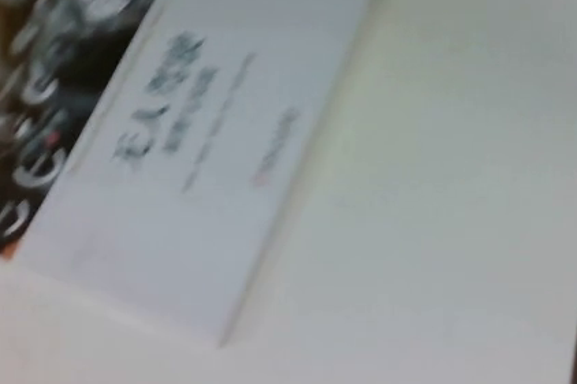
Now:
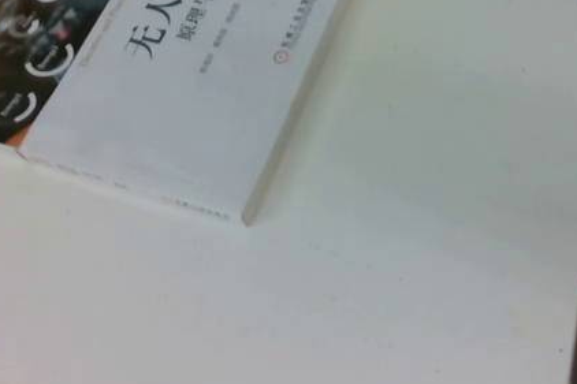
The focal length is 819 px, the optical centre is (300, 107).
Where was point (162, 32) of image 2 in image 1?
[147, 143]
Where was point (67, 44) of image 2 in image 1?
[57, 149]
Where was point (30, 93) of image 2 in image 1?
[22, 201]
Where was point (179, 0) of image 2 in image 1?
[166, 109]
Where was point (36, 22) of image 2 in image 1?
[26, 123]
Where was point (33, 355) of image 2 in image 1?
out of view
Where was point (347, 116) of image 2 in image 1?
[323, 242]
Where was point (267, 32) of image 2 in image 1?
[250, 151]
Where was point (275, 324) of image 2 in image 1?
out of view
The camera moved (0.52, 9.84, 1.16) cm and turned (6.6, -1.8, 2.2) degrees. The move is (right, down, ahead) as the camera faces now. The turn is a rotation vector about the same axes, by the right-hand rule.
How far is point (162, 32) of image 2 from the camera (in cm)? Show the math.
In image 1: (147, 143)
Lens distortion: small
With the camera's turn undone = (147, 143) rotated by (-6.6, 1.8, -2.2) degrees = (175, 243)
Parallax in y = 243 - 32 = 211 px
Pixels from centre = 243 - 107 = 136 px
Depth = (focal length * move down - pixels from centre * move ahead) / parallax = (819 * 9.84 - 136 * 1.16) / 211 = (8058.96 - 157.76) / 211 = 7901.2 / 211 = 37.4 cm
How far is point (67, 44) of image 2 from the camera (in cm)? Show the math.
In image 1: (57, 149)
Lens distortion: small
With the camera's turn undone = (57, 149) rotated by (-6.6, 1.8, -2.2) degrees = (85, 253)
Parallax in y = 253 - 44 = 209 px
Pixels from centre = 253 - 107 = 146 px
Depth = (focal length * move down - pixels from centre * move ahead) / parallax = (819 * 9.84 - 146 * 1.16) / 209 = (8058.96 - 169.36) / 209 = 7889.6 / 209 = 37.7 cm
